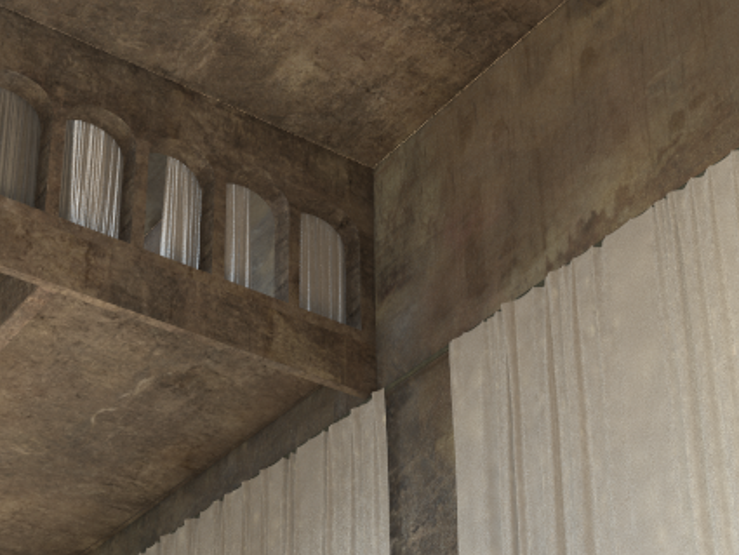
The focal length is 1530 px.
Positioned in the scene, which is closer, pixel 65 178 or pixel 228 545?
pixel 65 178

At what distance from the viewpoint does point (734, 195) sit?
38.7 feet

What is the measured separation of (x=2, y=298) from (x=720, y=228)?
6.45 meters

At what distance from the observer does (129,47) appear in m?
15.1

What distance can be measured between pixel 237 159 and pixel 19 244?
290 cm

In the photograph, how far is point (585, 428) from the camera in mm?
12270

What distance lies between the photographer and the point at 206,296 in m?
14.4

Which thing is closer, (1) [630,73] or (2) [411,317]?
(1) [630,73]

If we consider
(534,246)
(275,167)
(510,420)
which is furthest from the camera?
(275,167)

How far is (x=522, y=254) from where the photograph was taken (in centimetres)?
1401

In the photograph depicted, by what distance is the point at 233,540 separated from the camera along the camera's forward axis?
16214 mm

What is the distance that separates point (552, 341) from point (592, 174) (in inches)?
61.0

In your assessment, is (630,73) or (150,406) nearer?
(630,73)

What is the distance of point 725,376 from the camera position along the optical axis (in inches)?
441

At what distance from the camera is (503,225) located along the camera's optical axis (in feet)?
47.3

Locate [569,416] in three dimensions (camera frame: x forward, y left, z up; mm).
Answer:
(12419, -1592, -1117)

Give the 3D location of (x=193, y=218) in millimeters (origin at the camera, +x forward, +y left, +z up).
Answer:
(15259, 1729, 576)

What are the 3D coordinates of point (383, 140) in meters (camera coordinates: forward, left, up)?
(16.35, -0.12, 1.38)

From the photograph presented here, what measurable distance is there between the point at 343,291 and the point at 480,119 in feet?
7.29

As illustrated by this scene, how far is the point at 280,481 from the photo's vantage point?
15.8 m

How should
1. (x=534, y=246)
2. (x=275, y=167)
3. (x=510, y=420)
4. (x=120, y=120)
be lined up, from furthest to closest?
(x=275, y=167) > (x=120, y=120) > (x=534, y=246) > (x=510, y=420)

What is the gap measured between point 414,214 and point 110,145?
3.10 meters

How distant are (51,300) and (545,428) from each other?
501cm
